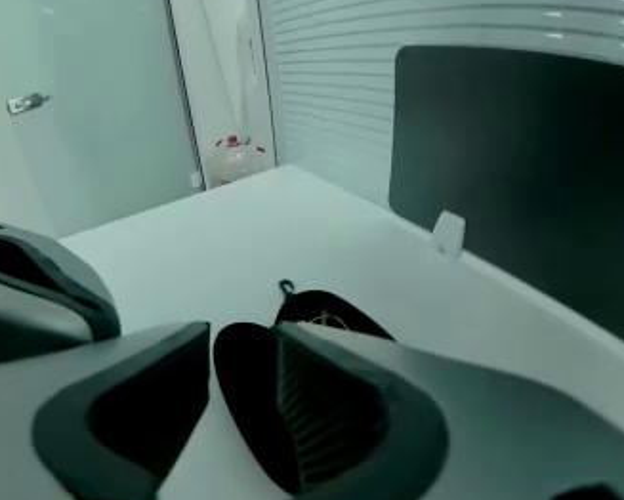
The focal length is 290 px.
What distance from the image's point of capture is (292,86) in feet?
1.66

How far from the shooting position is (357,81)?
1.306ft

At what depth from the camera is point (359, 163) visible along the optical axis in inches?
18.79

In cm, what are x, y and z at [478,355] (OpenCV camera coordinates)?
(15.8, 10.2, 26.9)

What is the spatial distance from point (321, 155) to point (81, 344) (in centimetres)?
53.2

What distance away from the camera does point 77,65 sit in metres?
0.78

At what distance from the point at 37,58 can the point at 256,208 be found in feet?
4.08

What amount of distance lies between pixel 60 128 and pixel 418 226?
1.39m

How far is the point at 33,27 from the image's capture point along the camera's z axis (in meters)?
0.58

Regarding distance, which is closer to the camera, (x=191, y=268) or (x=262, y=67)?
(x=191, y=268)

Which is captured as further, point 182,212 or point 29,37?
point 29,37

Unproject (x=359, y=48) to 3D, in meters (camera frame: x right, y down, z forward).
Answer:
(0.084, -0.287, 0.364)

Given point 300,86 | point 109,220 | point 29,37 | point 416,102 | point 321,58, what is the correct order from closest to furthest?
1. point 416,102
2. point 321,58
3. point 300,86
4. point 29,37
5. point 109,220

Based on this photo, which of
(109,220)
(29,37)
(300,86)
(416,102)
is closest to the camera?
(416,102)

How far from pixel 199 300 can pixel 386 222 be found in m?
0.28

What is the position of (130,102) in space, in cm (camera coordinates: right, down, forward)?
(-79.6, -64.9, 99.8)

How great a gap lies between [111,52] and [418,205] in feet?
4.35

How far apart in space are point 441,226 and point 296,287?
0.629 feet

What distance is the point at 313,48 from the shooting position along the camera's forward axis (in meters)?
0.42

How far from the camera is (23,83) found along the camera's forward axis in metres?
0.68

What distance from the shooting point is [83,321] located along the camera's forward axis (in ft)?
0.20

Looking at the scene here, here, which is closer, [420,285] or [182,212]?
[420,285]

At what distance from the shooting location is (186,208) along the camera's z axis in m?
0.47
